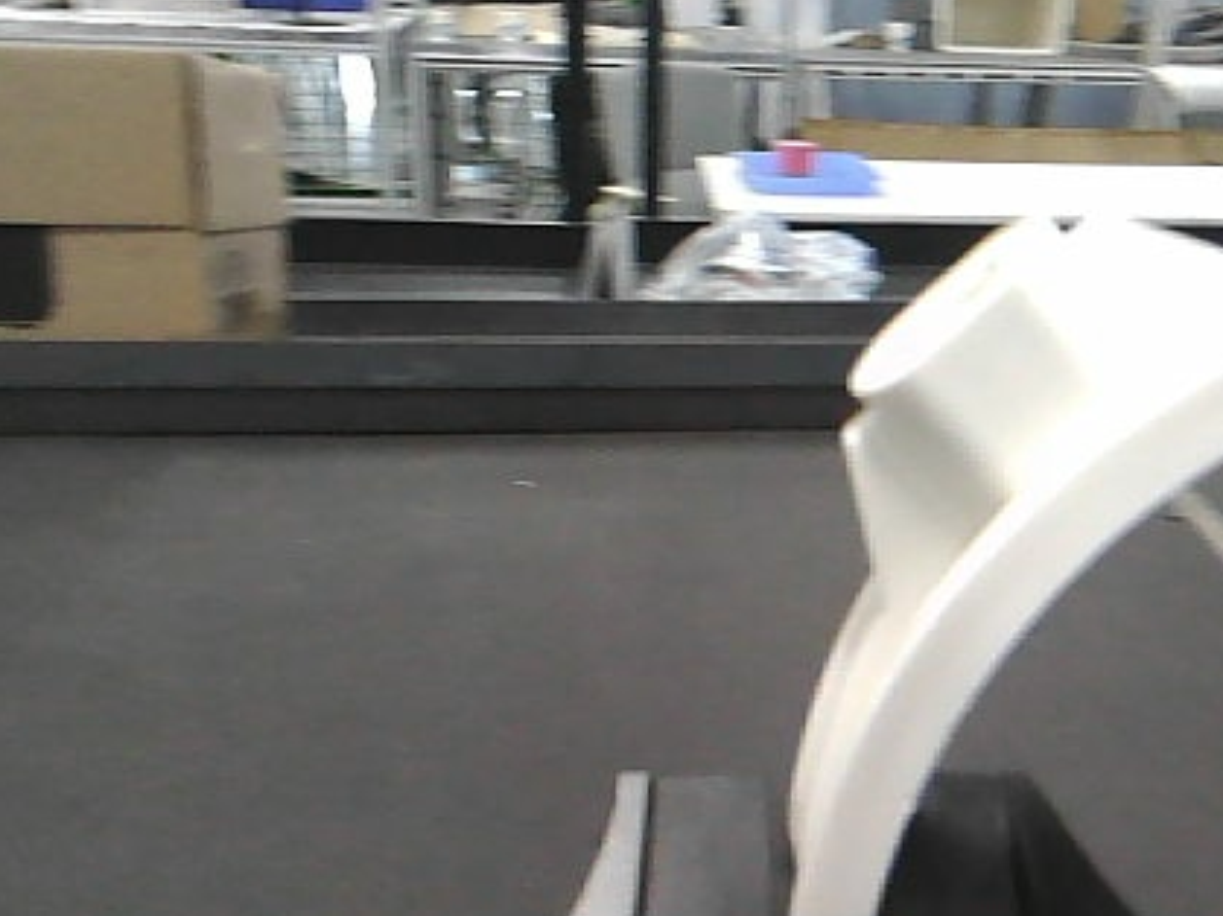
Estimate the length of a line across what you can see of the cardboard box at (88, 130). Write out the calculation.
Actual size ~ 13.7 cm
Edge pixels: (86, 227), (90, 49)
Size in the image = sqrt((90 - 86)**2 + (227 - 49)**2) = 178 px
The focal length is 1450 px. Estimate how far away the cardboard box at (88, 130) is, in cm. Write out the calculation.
Depth = focal length * actual size / size in the image = 1450 * 13.7 / 178 = 111.6 cm
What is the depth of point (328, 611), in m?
0.877
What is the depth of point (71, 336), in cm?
114.7
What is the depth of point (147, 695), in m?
0.781
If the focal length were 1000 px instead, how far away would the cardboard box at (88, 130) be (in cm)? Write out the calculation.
Depth = focal length * actual size / size in the image = 1000 * 13.7 / 178 = 77.0 cm
